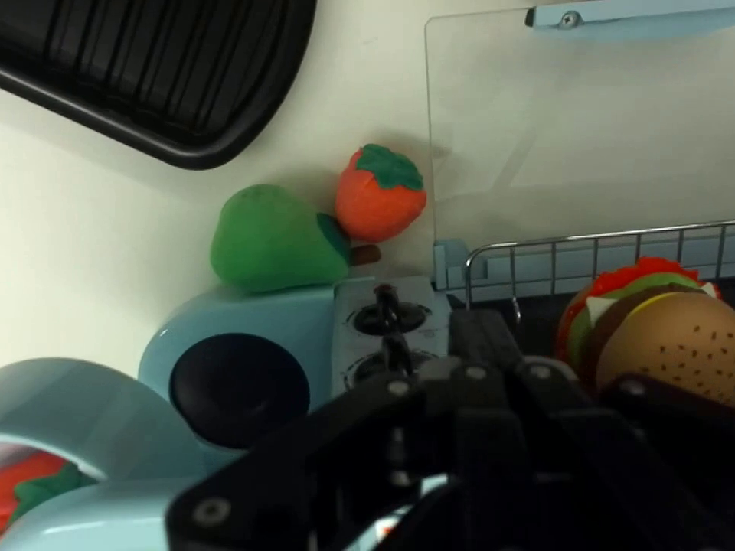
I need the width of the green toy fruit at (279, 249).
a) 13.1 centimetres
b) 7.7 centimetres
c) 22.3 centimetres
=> b
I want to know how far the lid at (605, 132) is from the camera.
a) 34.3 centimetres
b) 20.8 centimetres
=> a
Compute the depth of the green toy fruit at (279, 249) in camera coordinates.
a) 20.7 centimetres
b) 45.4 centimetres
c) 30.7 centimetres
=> c
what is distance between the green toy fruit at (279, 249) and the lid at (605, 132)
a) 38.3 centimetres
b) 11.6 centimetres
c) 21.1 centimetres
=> c
